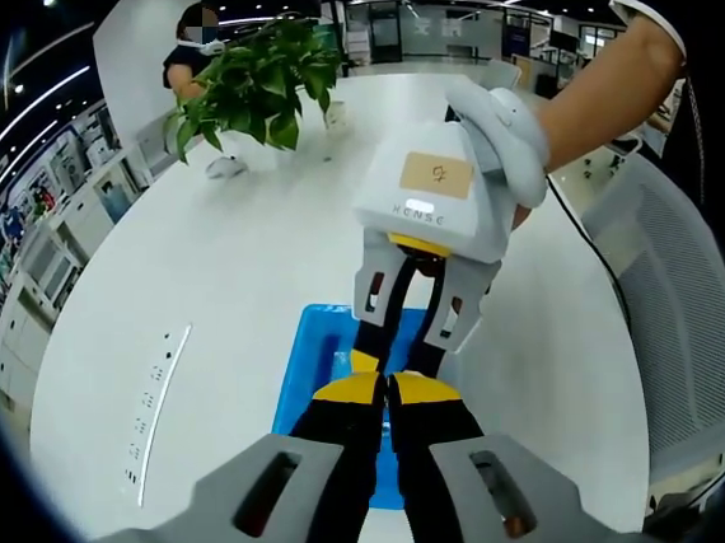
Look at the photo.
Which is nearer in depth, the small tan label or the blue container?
the small tan label
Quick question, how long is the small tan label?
around 2.6 cm
